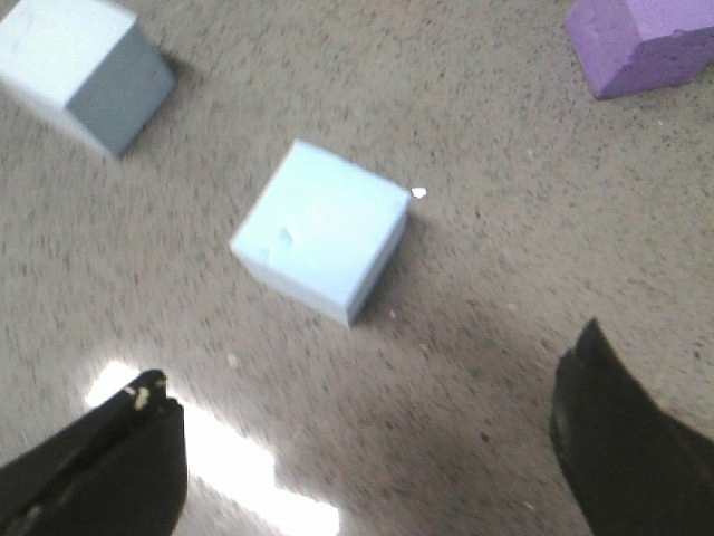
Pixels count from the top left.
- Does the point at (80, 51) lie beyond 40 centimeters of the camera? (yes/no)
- No.
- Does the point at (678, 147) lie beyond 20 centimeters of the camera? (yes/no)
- Yes.
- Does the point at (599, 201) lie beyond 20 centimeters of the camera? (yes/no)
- Yes.
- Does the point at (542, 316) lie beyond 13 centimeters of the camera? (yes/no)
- Yes.
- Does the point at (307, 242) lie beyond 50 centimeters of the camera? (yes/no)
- No.
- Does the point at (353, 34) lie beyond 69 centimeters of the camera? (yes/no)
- No.
